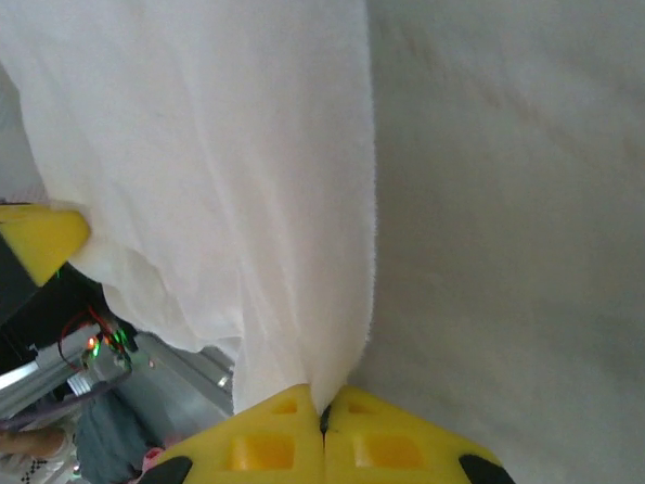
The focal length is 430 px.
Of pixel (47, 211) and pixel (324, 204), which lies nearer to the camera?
Pixel (324, 204).
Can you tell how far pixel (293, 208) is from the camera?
11.0 centimetres.
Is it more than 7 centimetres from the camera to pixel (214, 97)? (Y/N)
Y.
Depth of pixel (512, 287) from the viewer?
9.2 centimetres.
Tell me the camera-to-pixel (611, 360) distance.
8.4 centimetres.
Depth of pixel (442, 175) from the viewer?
9.0 centimetres.
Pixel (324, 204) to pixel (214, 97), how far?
4.4 centimetres.
